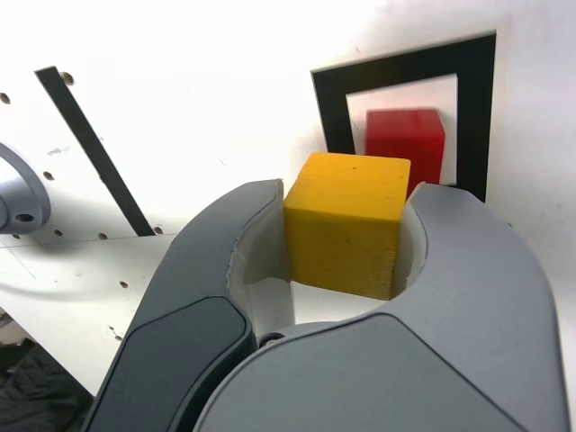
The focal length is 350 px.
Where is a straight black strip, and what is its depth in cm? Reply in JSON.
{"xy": [94, 152], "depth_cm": 27.6}
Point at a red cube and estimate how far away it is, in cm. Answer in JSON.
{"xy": [408, 145], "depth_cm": 18.0}
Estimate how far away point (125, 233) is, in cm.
32.6
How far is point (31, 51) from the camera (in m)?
0.236
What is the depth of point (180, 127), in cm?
24.7
